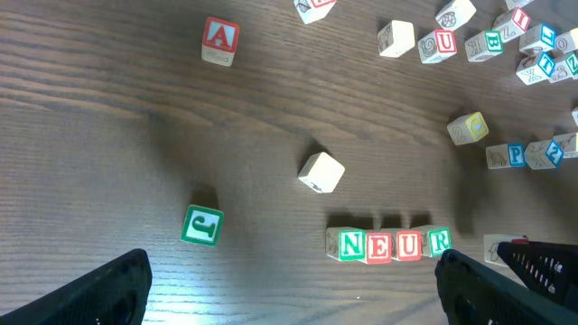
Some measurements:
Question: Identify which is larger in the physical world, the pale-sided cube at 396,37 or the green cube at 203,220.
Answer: the pale-sided cube

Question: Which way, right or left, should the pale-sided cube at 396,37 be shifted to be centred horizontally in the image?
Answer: left

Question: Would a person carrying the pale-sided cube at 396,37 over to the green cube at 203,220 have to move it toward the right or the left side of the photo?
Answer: left

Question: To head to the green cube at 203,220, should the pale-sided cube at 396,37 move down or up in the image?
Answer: down

